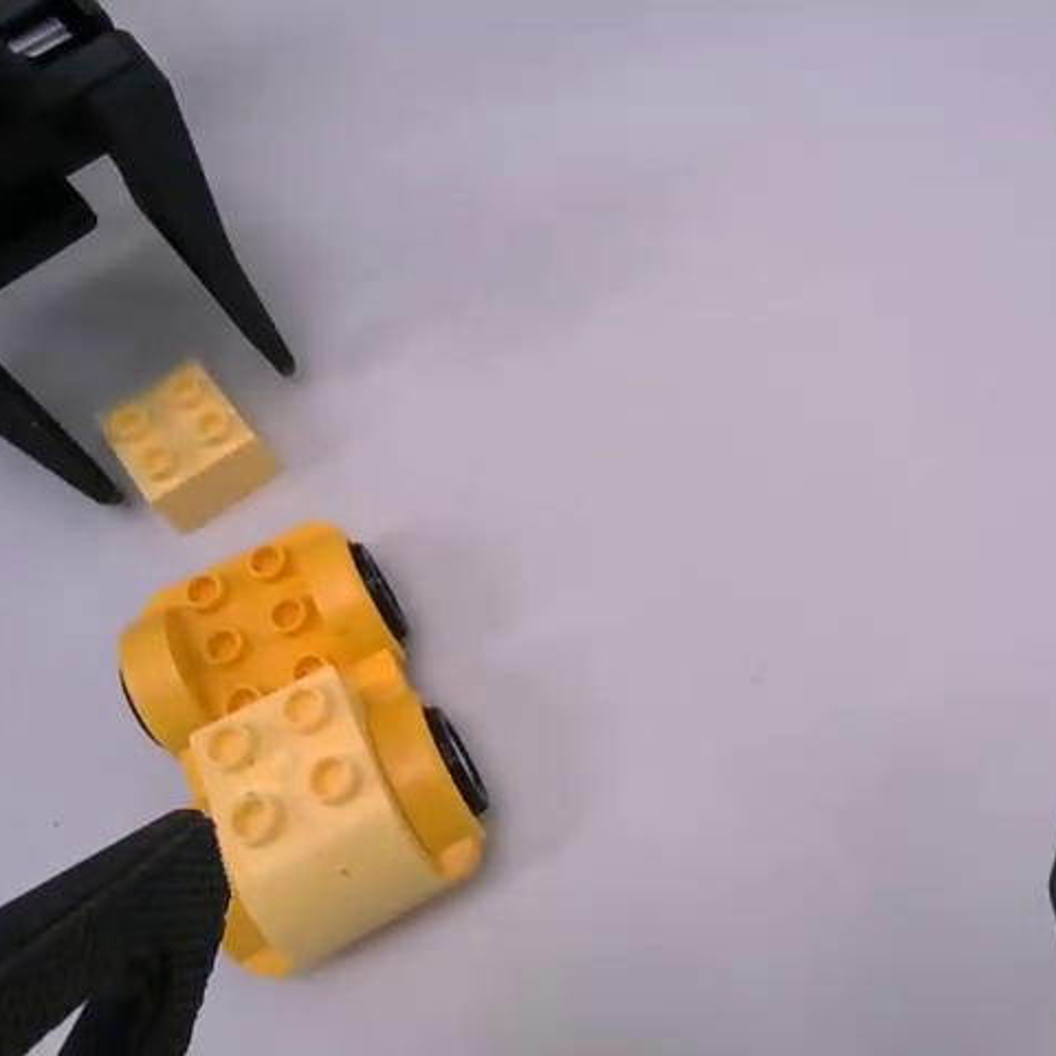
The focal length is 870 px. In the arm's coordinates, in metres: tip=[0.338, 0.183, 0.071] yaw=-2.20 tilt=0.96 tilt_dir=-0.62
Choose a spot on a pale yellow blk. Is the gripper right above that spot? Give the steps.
Pale yellow blk: pixel (313, 817)
Spot straight below the gripper: (646, 933)
Error right in the picture ≈ -0.064 m
Error up in the picture ≈ 0.018 m
Picture right, in the arm's axes = (cos(yaw), sin(yaw)) = (cos(-2.20), sin(-2.20)) = (-0.589, -0.808)
Picture up, in the arm's axes = (-sin(yaw), cos(yaw)) = (0.808, -0.589)
Move = error right * picture right + error up * picture up = -0.064 * (-0.589, -0.808) + 0.018 * (0.808, -0.589) = (0.052, 0.041) m
New position = tip + move = (0.338, 0.183) + (0.052, 0.041) = (0.390, 0.224) m
Distance to move = sqrt(0.052^2 + 0.041^2) = 0.066 m
Lined up (within 0.02 m)? 0.066 >= 0.02, so no
